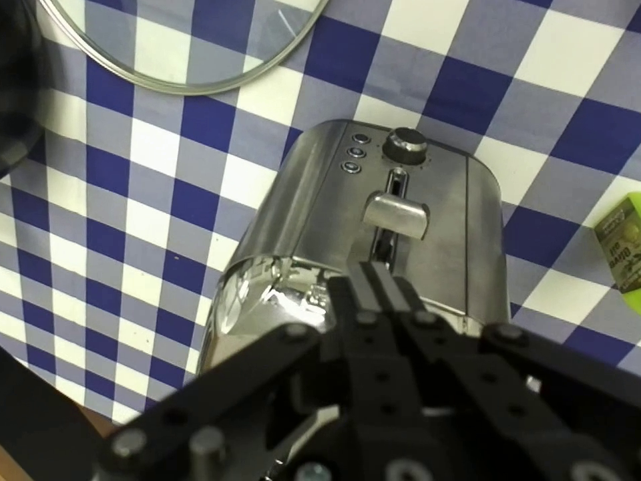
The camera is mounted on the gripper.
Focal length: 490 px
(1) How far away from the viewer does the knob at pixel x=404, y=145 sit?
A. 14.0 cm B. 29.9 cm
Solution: B.
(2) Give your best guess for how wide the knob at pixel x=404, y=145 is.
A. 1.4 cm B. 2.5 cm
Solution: B.
